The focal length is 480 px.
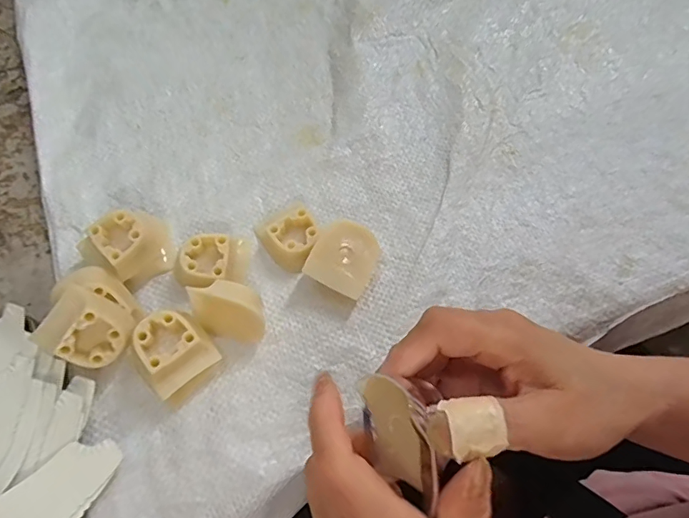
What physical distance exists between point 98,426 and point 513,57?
39.5cm

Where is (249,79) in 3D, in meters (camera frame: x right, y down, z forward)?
(-0.075, -0.141, 0.380)

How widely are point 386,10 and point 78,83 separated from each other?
249mm

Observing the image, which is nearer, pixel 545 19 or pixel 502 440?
pixel 502 440

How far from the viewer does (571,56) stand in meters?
0.396

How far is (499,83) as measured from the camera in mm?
381

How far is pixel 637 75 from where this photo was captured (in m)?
0.387

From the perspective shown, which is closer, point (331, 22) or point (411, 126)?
point (411, 126)

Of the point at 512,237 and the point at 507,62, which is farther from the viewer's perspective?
the point at 507,62

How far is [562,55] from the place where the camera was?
0.396 metres

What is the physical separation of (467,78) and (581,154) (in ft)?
0.343

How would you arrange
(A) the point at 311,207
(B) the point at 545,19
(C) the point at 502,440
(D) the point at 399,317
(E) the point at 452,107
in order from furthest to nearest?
1. (B) the point at 545,19
2. (E) the point at 452,107
3. (A) the point at 311,207
4. (D) the point at 399,317
5. (C) the point at 502,440

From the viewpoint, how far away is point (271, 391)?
0.281m

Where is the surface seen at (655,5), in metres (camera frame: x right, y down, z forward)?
(0.272, -0.222, 0.422)

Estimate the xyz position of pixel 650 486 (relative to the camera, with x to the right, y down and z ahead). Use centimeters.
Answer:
(21.6, 16.0, 34.0)

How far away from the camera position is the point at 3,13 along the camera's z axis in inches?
15.87

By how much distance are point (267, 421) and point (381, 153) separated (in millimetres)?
199

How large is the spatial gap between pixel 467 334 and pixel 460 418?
0.119ft

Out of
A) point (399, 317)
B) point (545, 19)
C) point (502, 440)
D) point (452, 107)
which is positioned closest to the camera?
point (502, 440)

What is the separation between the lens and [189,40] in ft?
1.286

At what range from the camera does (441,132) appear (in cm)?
36.1

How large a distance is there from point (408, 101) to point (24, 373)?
1.021 feet

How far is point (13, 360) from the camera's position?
0.887 feet
